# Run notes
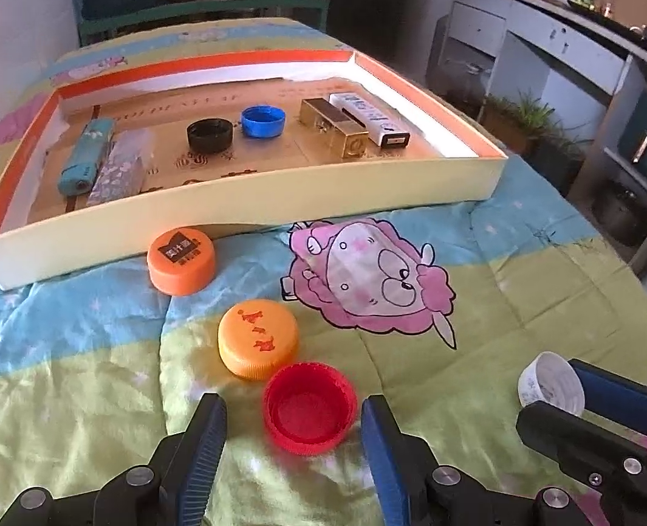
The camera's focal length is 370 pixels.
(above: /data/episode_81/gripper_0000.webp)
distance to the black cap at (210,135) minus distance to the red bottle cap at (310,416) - 4.8 in
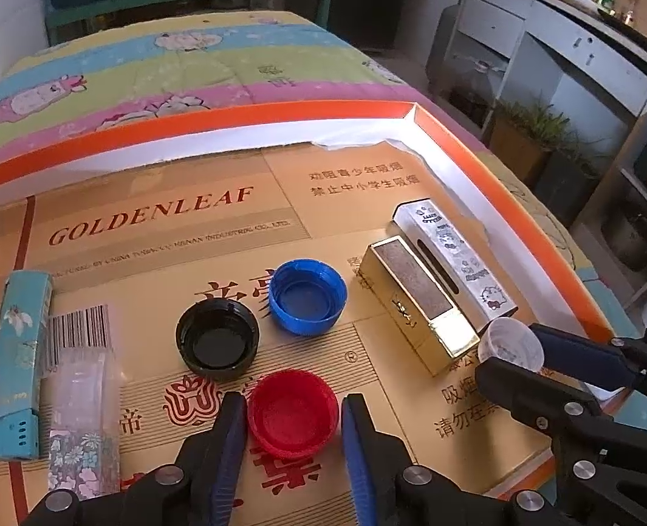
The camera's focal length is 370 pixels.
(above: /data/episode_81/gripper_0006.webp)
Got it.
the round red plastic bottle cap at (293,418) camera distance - 4.7 in
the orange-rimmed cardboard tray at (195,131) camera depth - 8.0 in
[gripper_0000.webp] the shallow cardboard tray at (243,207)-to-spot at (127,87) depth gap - 4.7 in
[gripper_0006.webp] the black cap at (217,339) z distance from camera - 5.3 in
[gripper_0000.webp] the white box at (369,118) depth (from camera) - 10.5 in
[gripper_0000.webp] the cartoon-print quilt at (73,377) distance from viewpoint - 4.6 in
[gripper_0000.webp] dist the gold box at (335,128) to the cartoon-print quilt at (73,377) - 8.2 in
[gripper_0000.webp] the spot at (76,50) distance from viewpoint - 21.2 in
